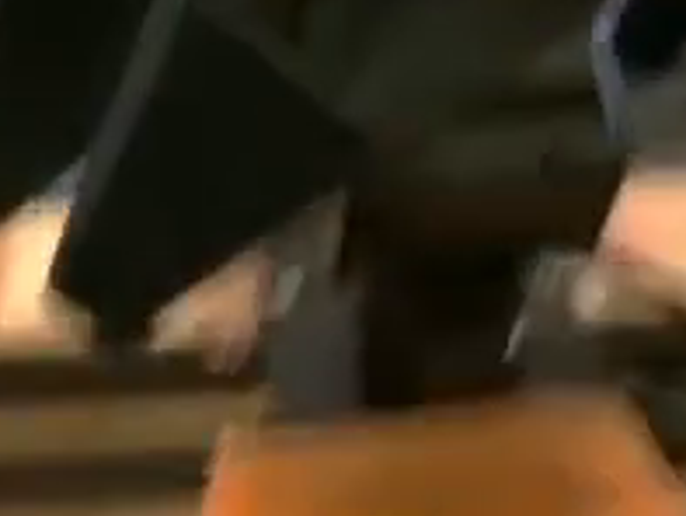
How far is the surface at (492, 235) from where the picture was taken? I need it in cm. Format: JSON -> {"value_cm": 33.3}
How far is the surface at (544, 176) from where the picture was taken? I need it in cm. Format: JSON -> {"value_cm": 31.9}
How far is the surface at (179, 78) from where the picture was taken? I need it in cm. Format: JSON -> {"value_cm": 11.1}
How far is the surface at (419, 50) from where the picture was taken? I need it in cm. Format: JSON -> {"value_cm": 11.8}
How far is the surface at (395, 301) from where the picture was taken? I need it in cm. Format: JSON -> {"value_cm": 35.7}
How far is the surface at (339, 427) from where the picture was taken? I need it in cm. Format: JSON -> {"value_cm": 30.8}
